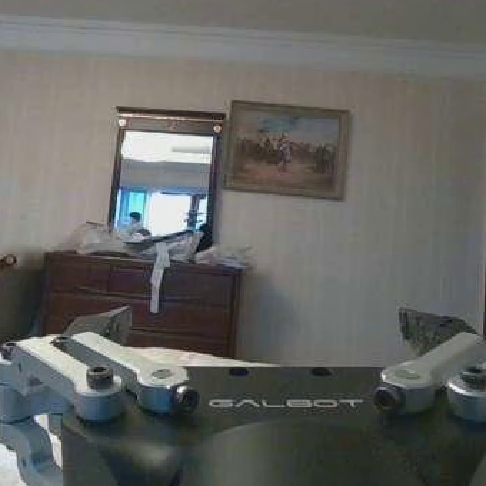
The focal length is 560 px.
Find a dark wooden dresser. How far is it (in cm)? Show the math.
Pixel: (85, 285)
Edges: (43, 294), (236, 312)
Size in pixels = sqrt((236 - 43)^2 + (312 - 294)^2) = 194 px
Real size ≈ 115.4 cm
Distance = focal length * real size / size in pixels = 560 * 115.4 / 194 = 333.1 cm
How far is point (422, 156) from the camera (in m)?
3.800
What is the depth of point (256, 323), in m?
3.706
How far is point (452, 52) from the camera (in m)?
3.865
